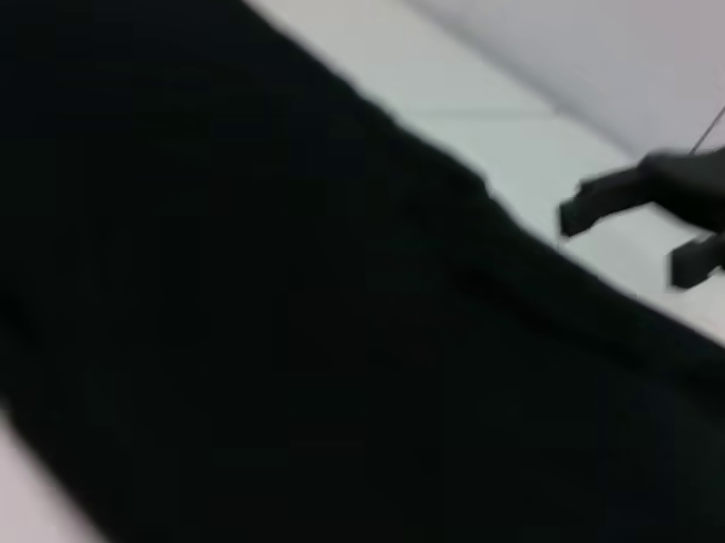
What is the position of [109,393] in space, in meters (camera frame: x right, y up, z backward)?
(-0.100, -0.048, -0.292)

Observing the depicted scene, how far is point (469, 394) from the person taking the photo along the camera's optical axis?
391 mm

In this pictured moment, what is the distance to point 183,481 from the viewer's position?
0.894ft

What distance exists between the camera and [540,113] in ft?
3.120

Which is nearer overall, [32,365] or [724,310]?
[32,365]

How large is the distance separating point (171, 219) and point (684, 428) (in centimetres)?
33.1

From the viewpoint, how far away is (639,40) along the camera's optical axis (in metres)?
0.896

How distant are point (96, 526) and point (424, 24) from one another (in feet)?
3.095

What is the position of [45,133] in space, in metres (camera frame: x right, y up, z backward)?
(-0.182, 0.079, -0.427)

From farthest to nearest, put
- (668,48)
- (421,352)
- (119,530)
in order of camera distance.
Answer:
(668,48) > (421,352) > (119,530)

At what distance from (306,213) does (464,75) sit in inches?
21.05

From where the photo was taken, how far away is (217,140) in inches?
19.96

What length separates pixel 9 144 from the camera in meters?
0.405

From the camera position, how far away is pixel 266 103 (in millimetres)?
594

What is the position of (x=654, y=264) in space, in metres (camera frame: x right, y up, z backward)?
(0.267, 0.007, -0.683)

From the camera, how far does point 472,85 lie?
924 millimetres

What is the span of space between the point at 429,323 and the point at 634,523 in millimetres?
148

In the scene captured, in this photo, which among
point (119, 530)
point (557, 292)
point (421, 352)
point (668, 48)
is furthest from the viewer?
point (668, 48)

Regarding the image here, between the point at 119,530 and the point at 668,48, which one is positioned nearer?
the point at 119,530

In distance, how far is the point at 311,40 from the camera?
0.787 metres

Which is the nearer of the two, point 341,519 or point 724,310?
point 341,519

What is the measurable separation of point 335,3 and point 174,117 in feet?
1.716

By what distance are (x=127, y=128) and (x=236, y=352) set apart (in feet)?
0.666
